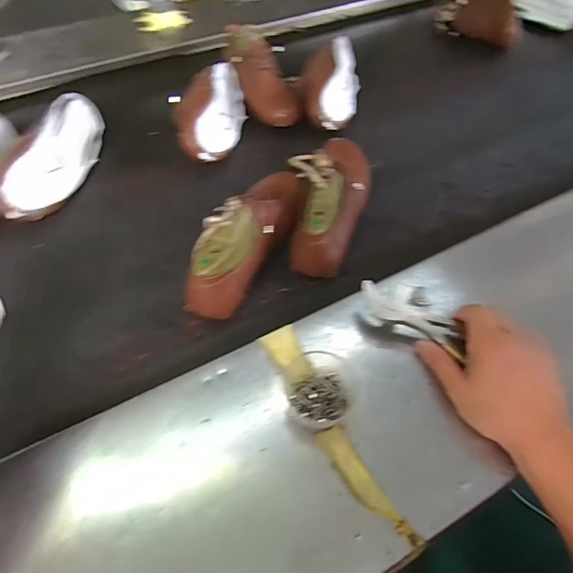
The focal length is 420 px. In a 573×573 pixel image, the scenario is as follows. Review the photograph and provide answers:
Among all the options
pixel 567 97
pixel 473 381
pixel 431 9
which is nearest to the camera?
pixel 473 381

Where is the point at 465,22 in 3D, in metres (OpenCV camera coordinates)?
(0.384, -0.566, 0.906)

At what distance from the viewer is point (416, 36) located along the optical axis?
3.073 feet

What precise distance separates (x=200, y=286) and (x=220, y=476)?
18.7 centimetres

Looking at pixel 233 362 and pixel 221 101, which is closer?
pixel 233 362

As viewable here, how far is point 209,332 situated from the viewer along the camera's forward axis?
0.486 meters

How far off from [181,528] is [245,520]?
5.1cm

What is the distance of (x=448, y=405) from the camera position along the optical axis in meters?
0.389

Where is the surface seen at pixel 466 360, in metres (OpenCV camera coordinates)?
(0.166, 0.068, 0.389)

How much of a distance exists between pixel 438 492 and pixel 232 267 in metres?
0.289

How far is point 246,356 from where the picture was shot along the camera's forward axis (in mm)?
424

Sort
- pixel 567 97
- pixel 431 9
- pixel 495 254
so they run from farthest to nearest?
pixel 431 9
pixel 567 97
pixel 495 254

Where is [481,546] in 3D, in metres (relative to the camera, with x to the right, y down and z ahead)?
(0.386, 0.514, 0.835)

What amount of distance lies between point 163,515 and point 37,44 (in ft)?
2.856

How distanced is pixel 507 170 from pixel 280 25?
1.981ft

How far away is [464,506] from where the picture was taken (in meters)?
0.339

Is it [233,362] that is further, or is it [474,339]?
[233,362]

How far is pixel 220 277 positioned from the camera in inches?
17.75

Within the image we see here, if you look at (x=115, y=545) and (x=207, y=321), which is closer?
(x=115, y=545)

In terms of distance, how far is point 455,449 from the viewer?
1.209 ft

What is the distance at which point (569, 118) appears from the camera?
2.543 feet

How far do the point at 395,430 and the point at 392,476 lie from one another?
0.039 meters

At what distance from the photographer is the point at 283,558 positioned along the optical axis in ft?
1.055
